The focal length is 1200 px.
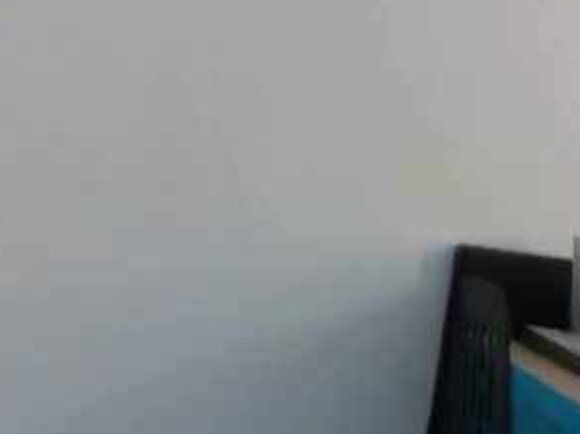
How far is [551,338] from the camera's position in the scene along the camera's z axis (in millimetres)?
545

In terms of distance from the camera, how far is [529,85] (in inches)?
24.83

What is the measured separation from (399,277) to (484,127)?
90mm

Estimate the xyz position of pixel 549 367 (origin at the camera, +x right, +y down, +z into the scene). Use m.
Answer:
(0.108, 0.063, 0.497)

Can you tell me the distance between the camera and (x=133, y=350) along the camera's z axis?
60.6 cm

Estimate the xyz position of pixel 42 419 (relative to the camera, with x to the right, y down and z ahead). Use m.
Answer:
(-0.124, 0.101, 0.602)

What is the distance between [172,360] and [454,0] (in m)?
0.235

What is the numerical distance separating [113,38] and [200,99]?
0.051 m

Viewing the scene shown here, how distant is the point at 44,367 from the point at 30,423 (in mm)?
29

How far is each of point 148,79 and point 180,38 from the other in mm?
26

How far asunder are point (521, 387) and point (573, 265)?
133 millimetres

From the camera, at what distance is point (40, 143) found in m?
0.589

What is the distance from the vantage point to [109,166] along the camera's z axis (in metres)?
0.596

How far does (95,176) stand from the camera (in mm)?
595

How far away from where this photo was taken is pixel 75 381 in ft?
1.978

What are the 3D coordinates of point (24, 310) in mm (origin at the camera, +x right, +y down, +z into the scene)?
(-131, 46, 595)

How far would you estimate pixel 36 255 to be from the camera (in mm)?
594

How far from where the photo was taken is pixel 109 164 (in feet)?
1.954
